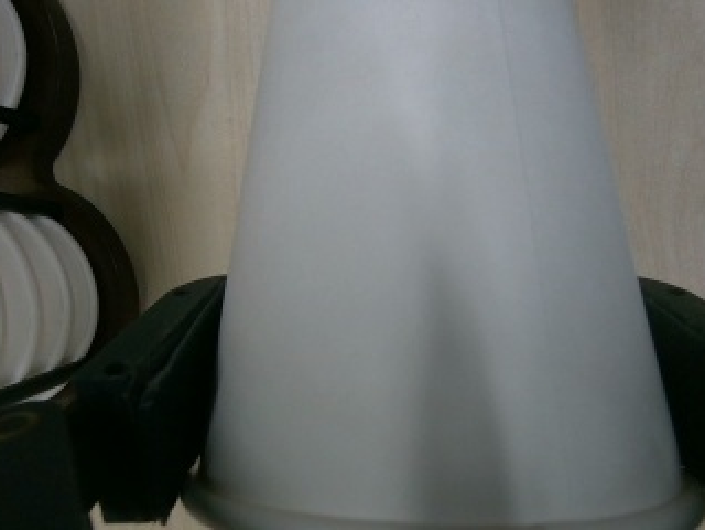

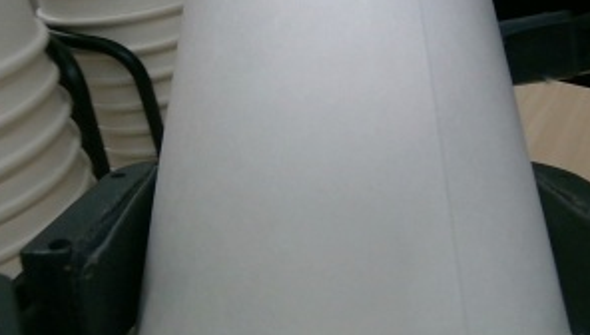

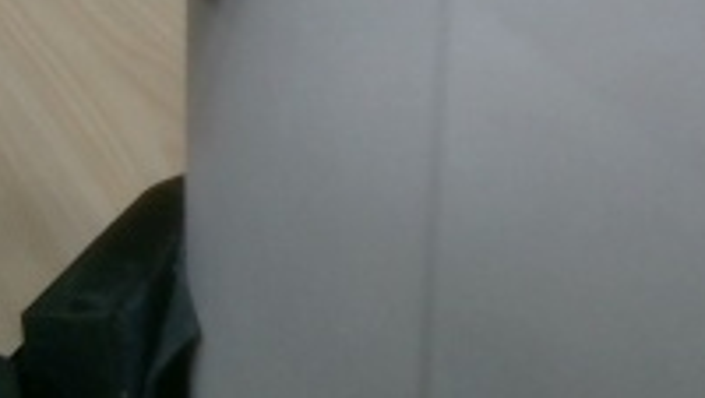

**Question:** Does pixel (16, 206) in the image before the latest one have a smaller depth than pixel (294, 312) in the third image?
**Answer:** no

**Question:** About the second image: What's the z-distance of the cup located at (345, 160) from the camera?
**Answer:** 62 mm

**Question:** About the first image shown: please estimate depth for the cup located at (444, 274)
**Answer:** 61 mm

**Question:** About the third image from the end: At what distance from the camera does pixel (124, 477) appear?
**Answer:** 68 mm

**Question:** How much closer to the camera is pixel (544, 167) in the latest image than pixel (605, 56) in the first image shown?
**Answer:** 113 mm

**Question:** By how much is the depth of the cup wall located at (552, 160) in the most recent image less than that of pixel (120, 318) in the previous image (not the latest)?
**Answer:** 21 mm

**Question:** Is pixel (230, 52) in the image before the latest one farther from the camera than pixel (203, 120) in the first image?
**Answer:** no

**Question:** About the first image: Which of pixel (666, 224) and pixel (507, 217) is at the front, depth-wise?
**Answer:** pixel (507, 217)

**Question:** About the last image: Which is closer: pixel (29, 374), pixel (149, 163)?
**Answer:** pixel (29, 374)

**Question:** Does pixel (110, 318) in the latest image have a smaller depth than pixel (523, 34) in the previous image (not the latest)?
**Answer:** yes

